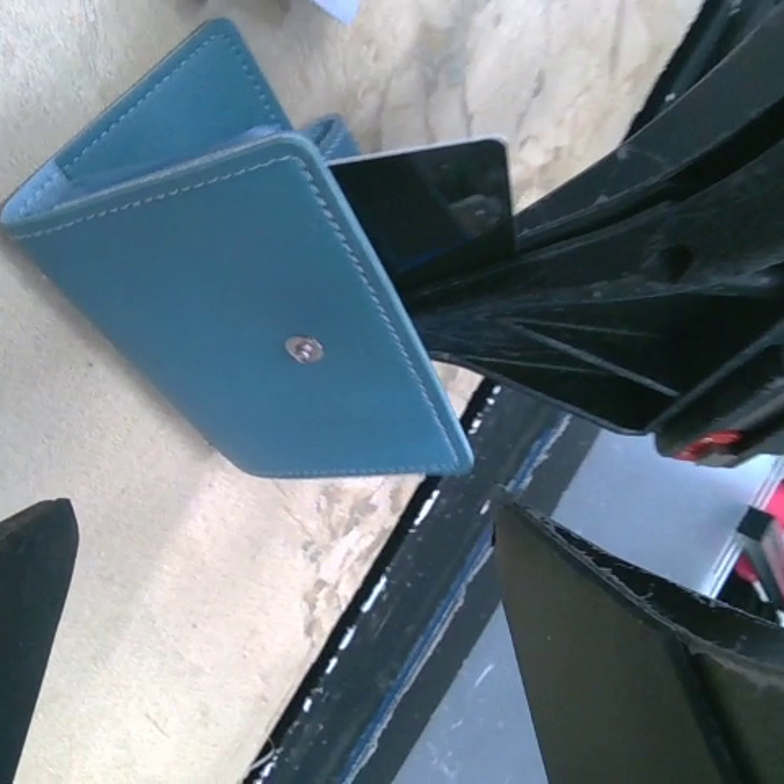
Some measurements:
As seen in the photo, from the thin credit card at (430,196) the gripper is off to the left.
Horizontal side of the fingertips where the card holder at (183,224) appears: left
